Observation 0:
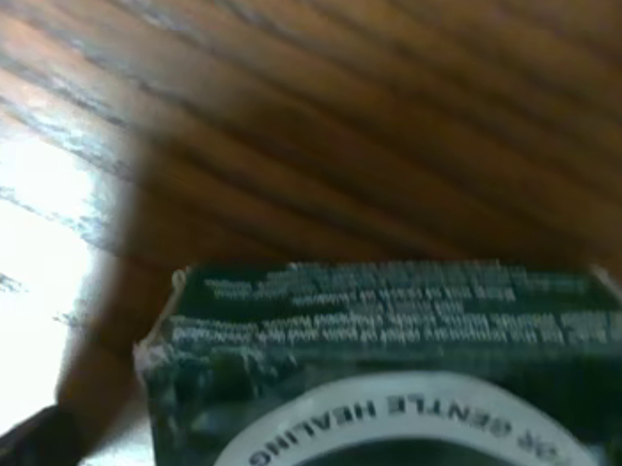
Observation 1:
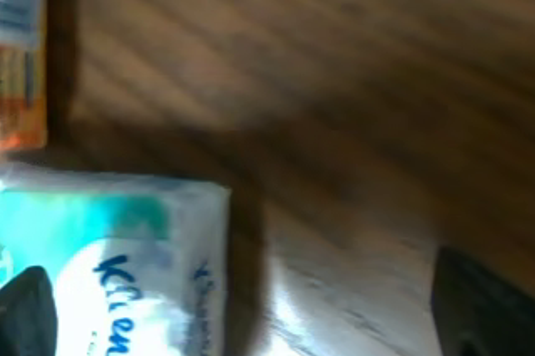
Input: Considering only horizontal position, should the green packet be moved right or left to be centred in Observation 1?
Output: right
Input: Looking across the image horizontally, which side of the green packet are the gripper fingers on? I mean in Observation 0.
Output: left
